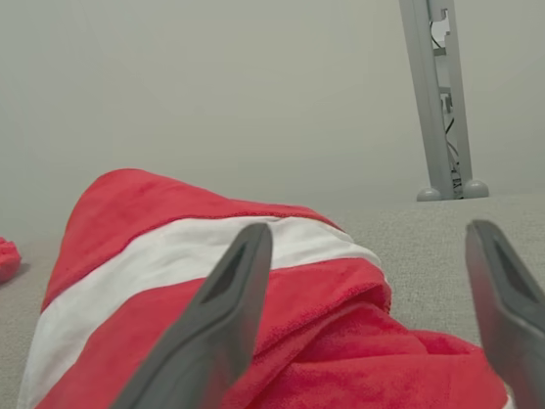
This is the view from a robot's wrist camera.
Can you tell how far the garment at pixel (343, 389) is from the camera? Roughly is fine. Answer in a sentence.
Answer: The camera is separated from the garment at pixel (343, 389) by 0.17 m.
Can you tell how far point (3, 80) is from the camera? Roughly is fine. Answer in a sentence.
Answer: The camera is separated from point (3, 80) by 0.92 m.
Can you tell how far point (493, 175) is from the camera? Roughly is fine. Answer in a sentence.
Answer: The camera is separated from point (493, 175) by 0.68 m.
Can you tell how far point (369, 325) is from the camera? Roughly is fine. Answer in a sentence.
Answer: The camera is separated from point (369, 325) by 0.20 m.
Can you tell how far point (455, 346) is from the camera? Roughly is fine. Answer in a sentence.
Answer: The camera is separated from point (455, 346) by 0.20 m.
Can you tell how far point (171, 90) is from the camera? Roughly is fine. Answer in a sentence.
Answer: The camera is separated from point (171, 90) by 0.81 m.
